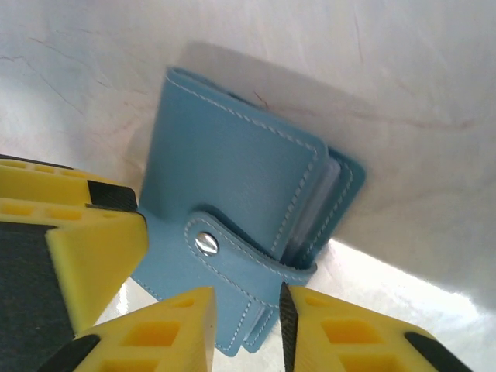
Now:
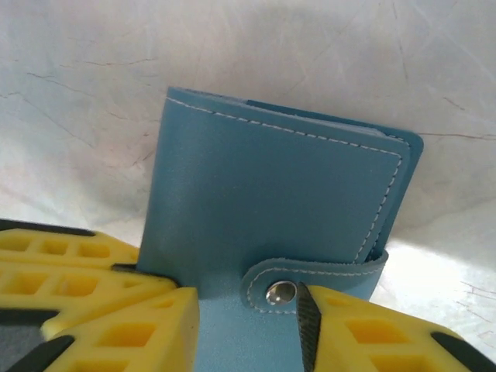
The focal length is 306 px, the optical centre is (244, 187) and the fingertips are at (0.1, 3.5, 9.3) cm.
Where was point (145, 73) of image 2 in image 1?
[128, 42]
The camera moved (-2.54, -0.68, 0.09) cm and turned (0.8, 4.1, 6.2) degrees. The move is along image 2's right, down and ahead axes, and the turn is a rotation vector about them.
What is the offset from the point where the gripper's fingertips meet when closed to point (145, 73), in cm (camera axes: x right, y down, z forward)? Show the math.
In image 1: (128, 42)
Lens distortion: small
With the camera's turn undone = (128, 42) rotated by (-0.8, -4.1, -6.2) degrees = (88, 57)
Disparity in x = 88 - 145 = -57 px
Pixels from centre = 88 - 244 = -156 px
Depth = (focal length × move right - pixels from centre × move ahead) / disparity = (306 × (-2.54) - (-156) × 0.09) / (-57) = (-777.24 - (-14.04)) / (-57) = -763.2 / (-57) = 13.4 cm
Right of the camera = (x - centre x) × depth / focal length = (145 - 244) × 13.4 / 306 = -4.3 cm
Down from the camera = (y - centre y) × depth / focal length = (73 - 187) × 13.4 / 306 = -5.0 cm
Offset = (right, down, depth) - fingertips = (-4.3, -5.0, 13.4) - (0.1, 3.5, 9.3) = (-4.4, -8.5, 4.1) cm
Between the fingers? no
